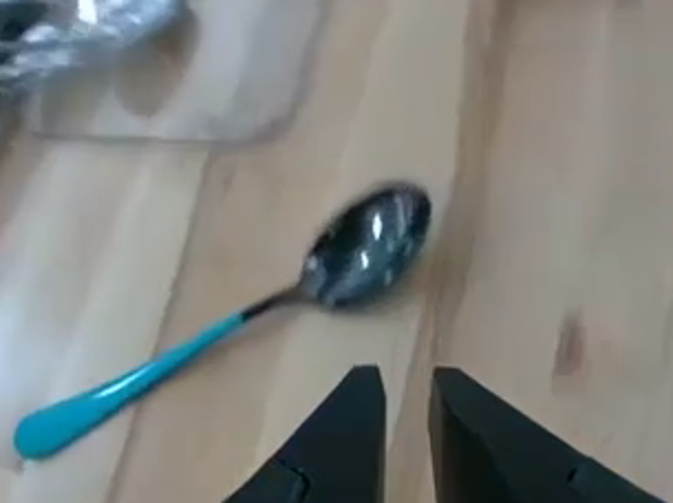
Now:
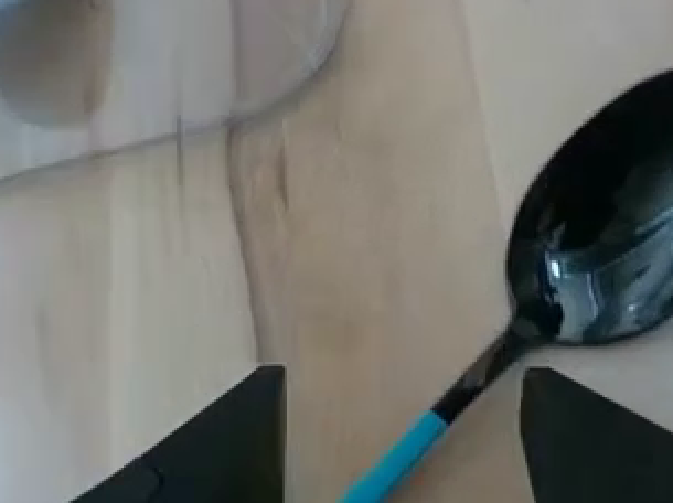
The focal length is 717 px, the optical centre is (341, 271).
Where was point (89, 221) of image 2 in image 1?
[129, 173]
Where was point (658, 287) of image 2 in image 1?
[357, 282]
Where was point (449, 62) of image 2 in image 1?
[332, 144]
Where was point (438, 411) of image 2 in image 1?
[245, 313]
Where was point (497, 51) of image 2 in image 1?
[357, 146]
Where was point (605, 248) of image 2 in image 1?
[341, 256]
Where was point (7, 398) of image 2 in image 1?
[56, 251]
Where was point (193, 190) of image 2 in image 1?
[184, 172]
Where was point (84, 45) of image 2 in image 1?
[162, 75]
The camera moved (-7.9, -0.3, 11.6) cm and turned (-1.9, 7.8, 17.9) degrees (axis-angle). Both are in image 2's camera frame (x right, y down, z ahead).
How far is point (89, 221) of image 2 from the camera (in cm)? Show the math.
In image 1: (129, 173)
Lens distortion: small
Without the rotation = (129, 173) rotated by (1.9, -7.8, -17.9) degrees = (-7, 233)
Disparity in x = -7 - 89 = -96 px
Pixels from centre = -7 - 341 = -348 px
Depth = (focal length · move right - pixels from centre · move ahead) / disparity = (717 · (-7.9) - (-348) · 11.6) / (-96) = (-5664.3 - (-4036.8)) / (-96) = -1627.5 / (-96) = 17.0 cm
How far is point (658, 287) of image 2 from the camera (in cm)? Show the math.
In image 1: (357, 282)
Lens distortion: small
Without the rotation = (357, 282) rotated by (1.9, -7.8, -17.9) degrees = (260, 268)
Disparity in x = 260 - 658 = -398 px
Pixels from centre = 260 - 341 = -81 px
Depth = (focal length · move right - pixels from centre · move ahead) / disparity = (717 · (-7.9) - (-81) · 11.6) / (-398) = (-5664.3 - (-939.6)) / (-398) = -4724.7 / (-398) = 11.9 cm
